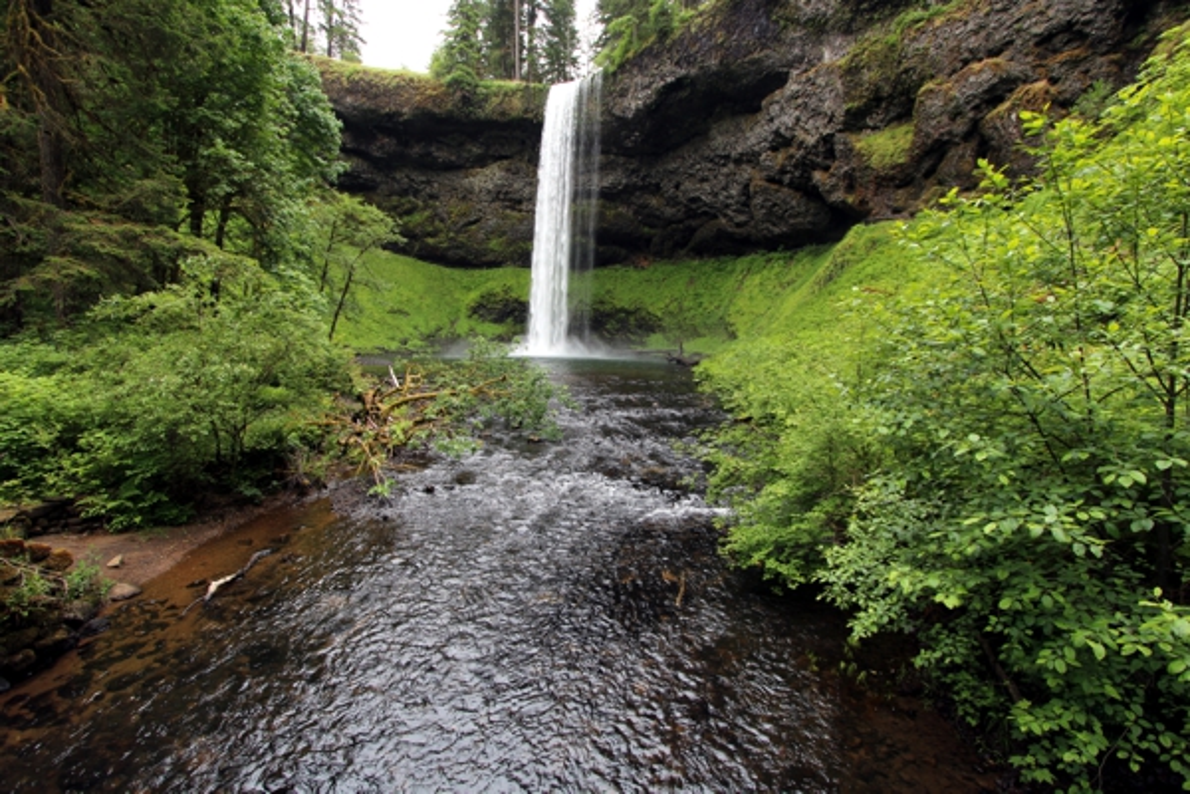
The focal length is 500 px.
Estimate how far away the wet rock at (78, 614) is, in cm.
507.2
